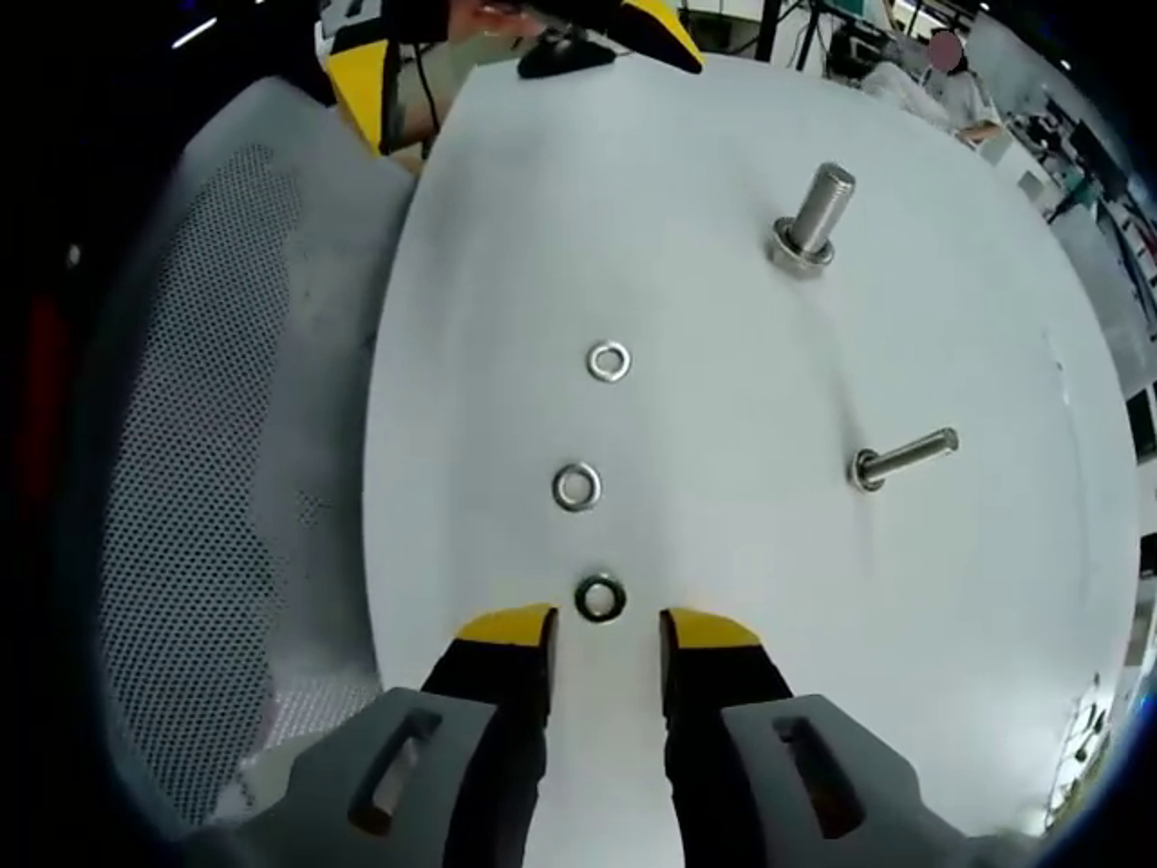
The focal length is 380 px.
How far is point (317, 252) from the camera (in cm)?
15.2
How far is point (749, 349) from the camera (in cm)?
15.7
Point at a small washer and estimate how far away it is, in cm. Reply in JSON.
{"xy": [601, 597], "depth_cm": 13.4}
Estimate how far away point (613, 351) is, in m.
0.160
